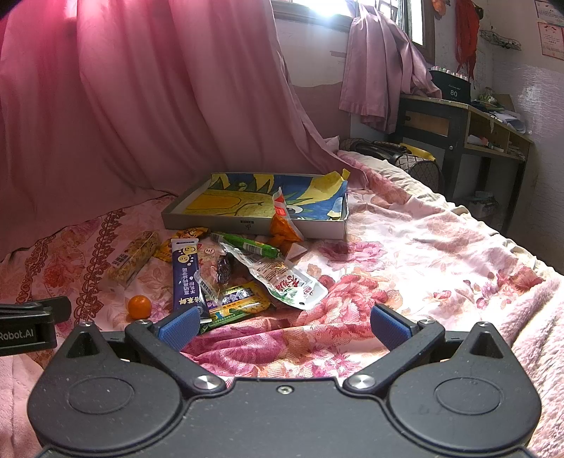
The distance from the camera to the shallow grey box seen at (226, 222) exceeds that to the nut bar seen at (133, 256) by 9.5 centimetres.
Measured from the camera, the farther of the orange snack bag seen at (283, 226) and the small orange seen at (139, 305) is the orange snack bag.
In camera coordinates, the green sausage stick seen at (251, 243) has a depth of 40.8 centimetres.
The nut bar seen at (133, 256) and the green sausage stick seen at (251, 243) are 18.8 centimetres apart.
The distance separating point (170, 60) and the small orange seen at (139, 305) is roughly 62.5 centimetres.
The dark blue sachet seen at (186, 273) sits 32.8 centimetres from the camera.
